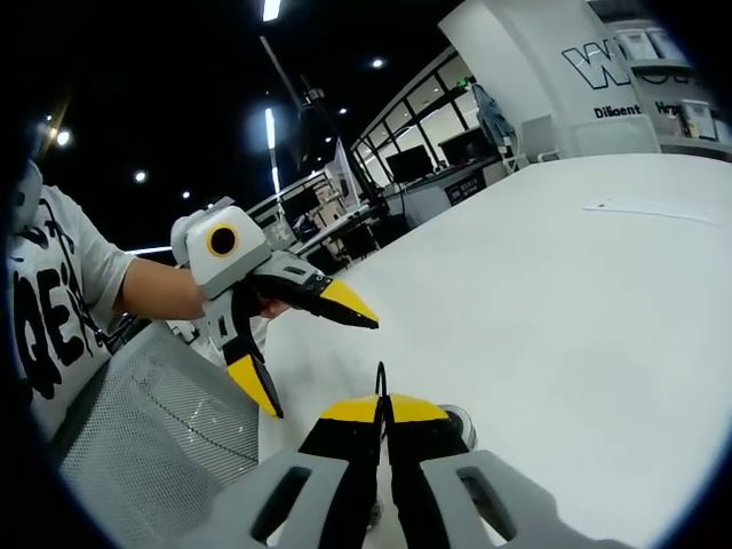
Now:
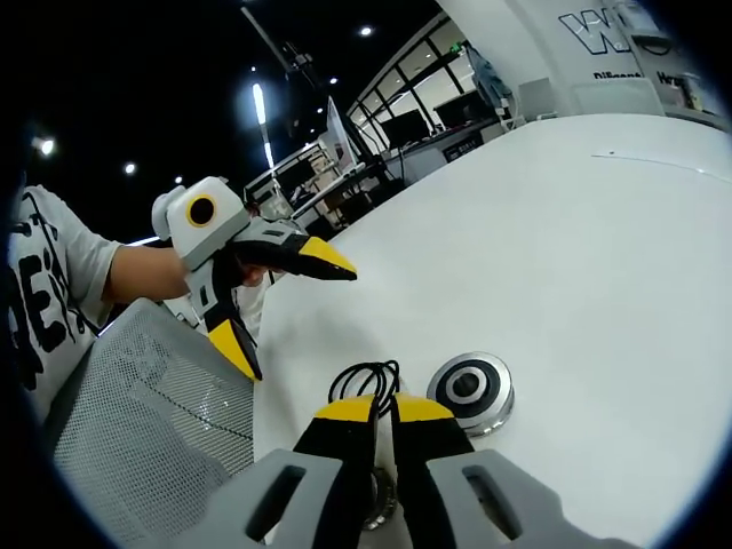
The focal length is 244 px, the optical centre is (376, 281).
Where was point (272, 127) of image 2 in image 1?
[281, 152]
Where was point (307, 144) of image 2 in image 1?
[313, 172]
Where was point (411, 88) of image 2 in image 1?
[417, 122]
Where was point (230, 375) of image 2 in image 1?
[234, 401]
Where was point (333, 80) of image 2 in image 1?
[342, 110]
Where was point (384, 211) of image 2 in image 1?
[390, 252]
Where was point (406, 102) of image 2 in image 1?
[412, 136]
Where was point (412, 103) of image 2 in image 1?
[418, 138]
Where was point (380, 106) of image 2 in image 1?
[386, 139]
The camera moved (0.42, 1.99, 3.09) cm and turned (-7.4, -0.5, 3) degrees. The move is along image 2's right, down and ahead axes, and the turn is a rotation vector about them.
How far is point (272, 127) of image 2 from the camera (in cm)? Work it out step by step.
Match in image 1: (281, 152)
Lens distortion: too large to triangulate
Depth ≈ 285.5 cm
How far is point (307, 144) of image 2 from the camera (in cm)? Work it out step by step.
Match in image 1: (313, 172)
Lens distortion: too large to triangulate
Depth ≈ 371.8 cm
